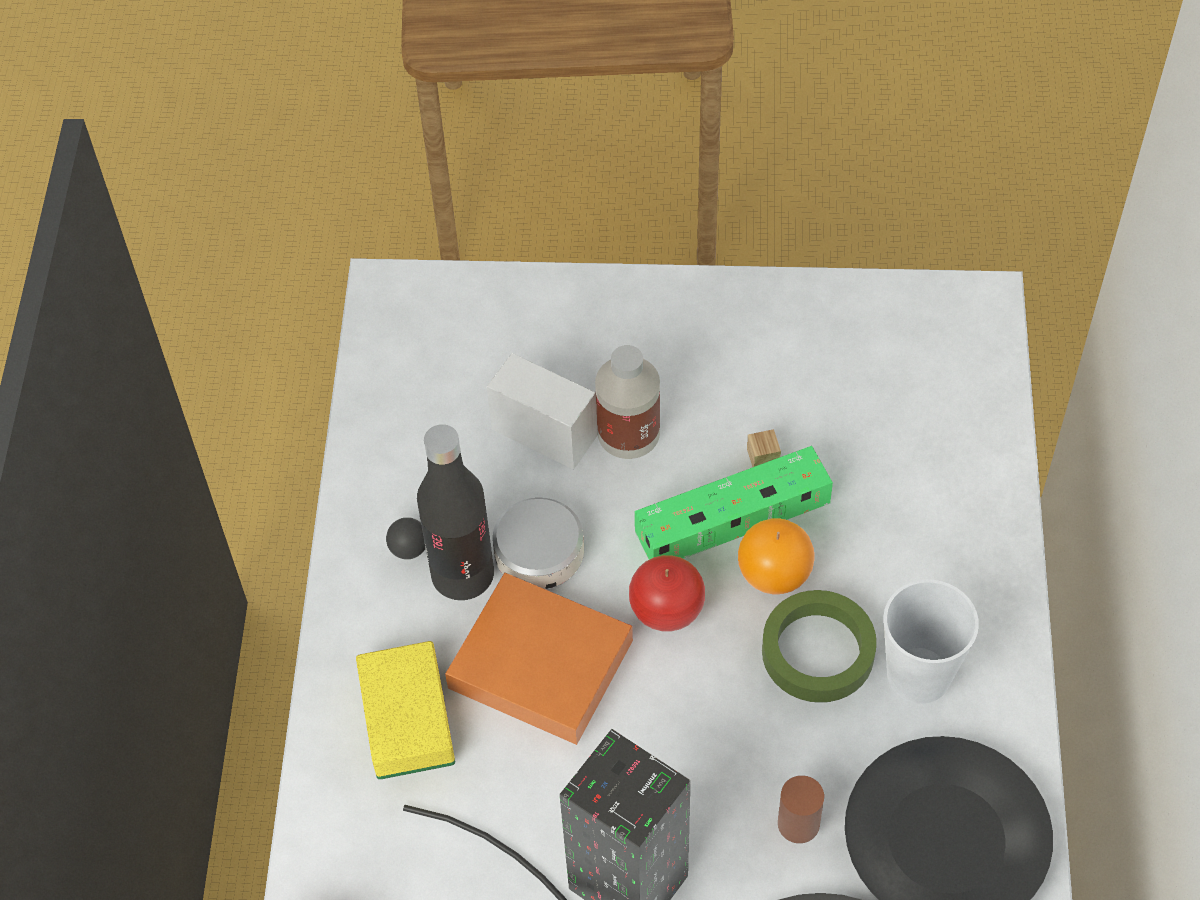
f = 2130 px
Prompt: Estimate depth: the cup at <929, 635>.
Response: 1.94 m

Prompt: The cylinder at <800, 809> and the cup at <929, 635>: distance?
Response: 0.23 m

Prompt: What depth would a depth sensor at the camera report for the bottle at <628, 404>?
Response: 2.00 m

